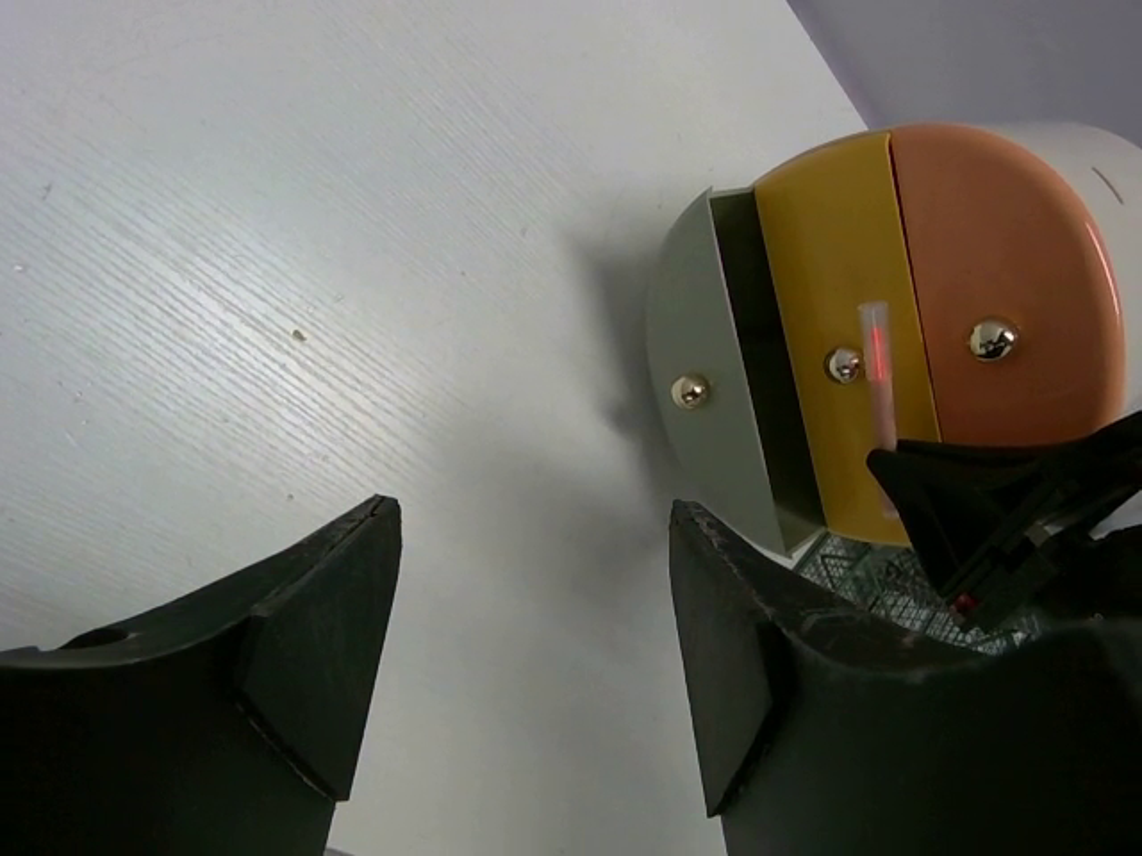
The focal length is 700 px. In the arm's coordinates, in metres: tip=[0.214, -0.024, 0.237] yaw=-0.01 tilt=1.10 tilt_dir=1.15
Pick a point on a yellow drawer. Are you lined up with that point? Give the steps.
Yellow drawer: pixel (830, 213)
Spot straight below the gripper: (253, 497)
Offset right in the picture ≈ 0.249 m
Offset up in the picture ≈ 0.152 m
Picture right, in the arm's axes = (cos(yaw), sin(yaw)) = (cos(-0.01), sin(-0.01)) = (1.000, -0.010)
Picture up, in the arm's axes = (-sin(yaw), cos(yaw)) = (0.010, 1.000)
Move = offset right · picture right + offset up · picture up = 0.249 · (1.000, -0.010) + 0.152 · (0.010, 1.000) = (0.251, 0.150) m
New position = tip + move = (0.214, -0.024) + (0.251, 0.150) = (0.465, 0.126) m
Distance to move = √(0.251² + 0.150²) = 0.292 m
Lined up (within 0.02 m)? 0.292 ≥ 0.02, so no
